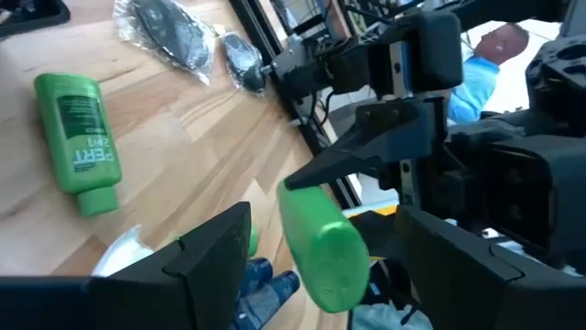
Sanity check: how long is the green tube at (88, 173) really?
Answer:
Approx. 9.9 cm
